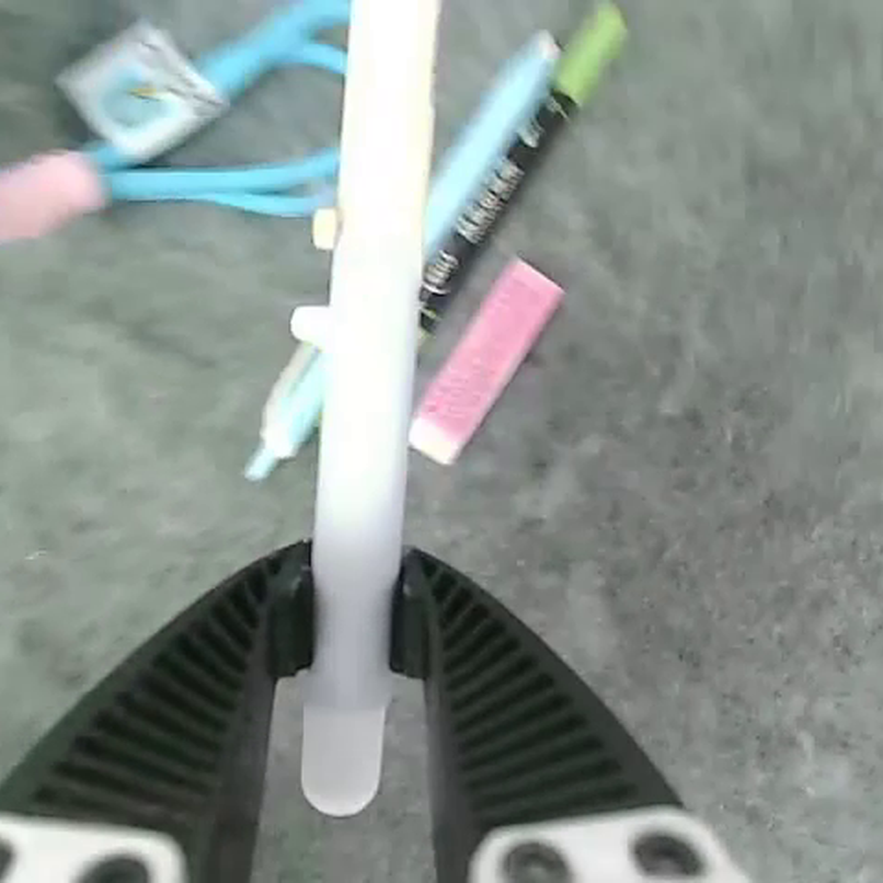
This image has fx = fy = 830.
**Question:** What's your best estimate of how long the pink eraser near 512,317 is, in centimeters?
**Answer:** 5.8 centimeters

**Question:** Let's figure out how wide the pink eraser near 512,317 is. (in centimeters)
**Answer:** 1.7 centimeters

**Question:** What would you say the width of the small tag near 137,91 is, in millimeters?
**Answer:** 31 millimeters

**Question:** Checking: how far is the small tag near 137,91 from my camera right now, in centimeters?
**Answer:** 21.5 centimeters

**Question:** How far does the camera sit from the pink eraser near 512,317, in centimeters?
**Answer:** 22.7 centimeters

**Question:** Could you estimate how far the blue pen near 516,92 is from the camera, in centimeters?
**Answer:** 22.5 centimeters

